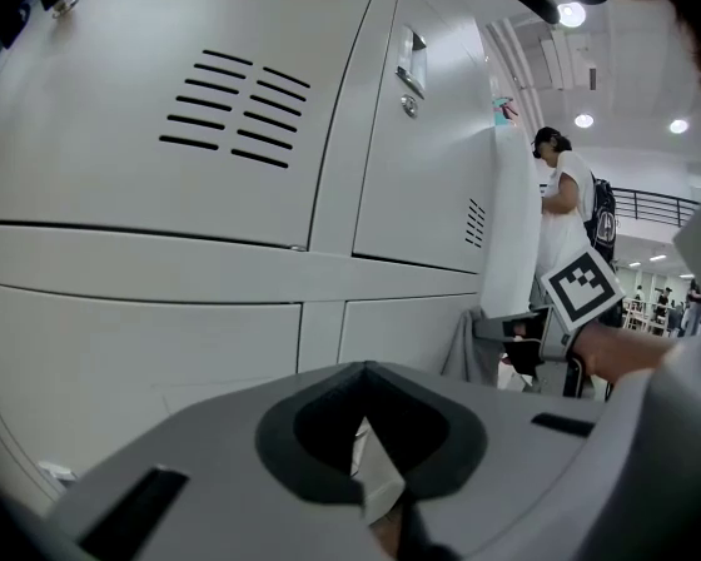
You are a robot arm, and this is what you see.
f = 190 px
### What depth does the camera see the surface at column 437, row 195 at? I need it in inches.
6.6 inches, roughly.

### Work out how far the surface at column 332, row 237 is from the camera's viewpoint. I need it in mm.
It's 113 millimeters away.

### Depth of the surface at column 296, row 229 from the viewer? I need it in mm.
Somewhere near 99 millimeters.

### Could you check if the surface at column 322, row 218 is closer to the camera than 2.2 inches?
no

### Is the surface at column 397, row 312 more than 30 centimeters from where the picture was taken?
no

